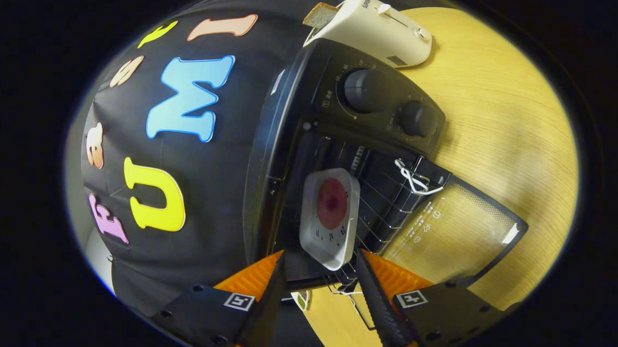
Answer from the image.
* **distance camera to the black toaster oven at (292,109):** 0.101 m
* **the white square plate at (316,246) depth beyond the spot at (415,112):** 0.136 m
* **the spot at (351,297) camera distance:** 0.232 m
* **range offset the spot at (408,134) behind the spot at (312,122):** 0.027 m
* **viewer distance to the spot at (300,142):** 0.113 m
* **the spot at (339,127) distance from lens:** 0.116 m
* **viewer distance to the spot at (240,277):** 0.086 m
